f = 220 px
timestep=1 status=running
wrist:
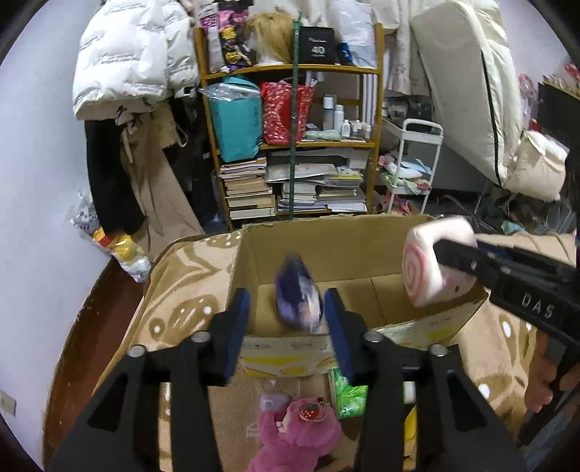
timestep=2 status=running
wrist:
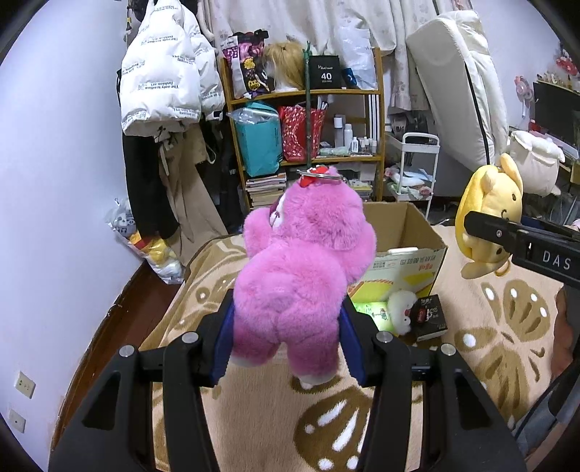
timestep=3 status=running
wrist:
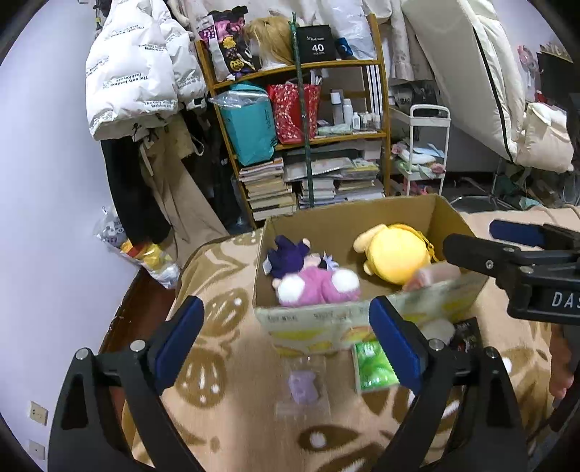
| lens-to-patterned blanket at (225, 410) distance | 20.4 centimeters |
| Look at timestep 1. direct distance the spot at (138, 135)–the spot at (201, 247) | 55.6 centimeters |
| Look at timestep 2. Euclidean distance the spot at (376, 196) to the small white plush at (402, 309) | 95.0 centimeters |
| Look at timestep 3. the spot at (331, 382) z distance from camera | 20.7 centimeters |
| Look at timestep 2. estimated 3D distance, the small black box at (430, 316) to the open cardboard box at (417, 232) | 14.4 centimeters |
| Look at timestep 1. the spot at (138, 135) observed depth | 60.7 centimeters |
